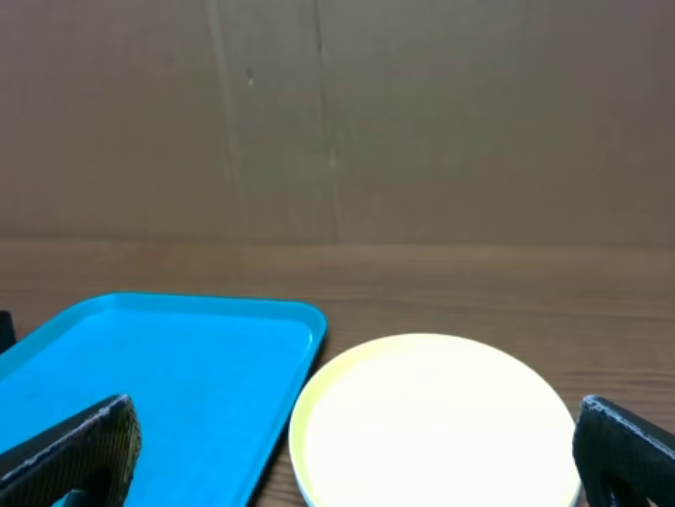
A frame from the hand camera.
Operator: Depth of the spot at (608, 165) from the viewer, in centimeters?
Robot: about 52.6 centimeters
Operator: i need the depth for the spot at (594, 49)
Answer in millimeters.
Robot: about 481 millimeters
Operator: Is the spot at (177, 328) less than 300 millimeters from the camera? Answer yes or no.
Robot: no
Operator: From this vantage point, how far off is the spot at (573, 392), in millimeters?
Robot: about 345 millimeters
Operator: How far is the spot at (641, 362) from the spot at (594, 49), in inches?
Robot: about 13.1 inches
